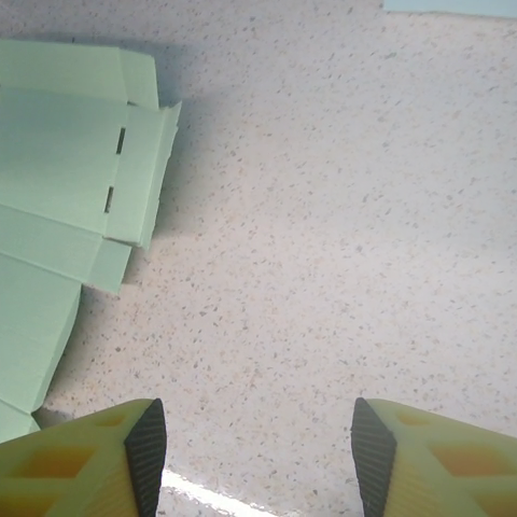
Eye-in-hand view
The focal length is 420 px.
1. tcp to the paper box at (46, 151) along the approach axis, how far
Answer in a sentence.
The approach depth from the fingertips to the paper box at (46, 151) is about 294 millimeters.
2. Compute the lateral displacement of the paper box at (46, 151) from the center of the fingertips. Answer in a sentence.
Centering the tool tip on the paper box at (46, 151) calls for a sideways translation of 179 millimeters left.
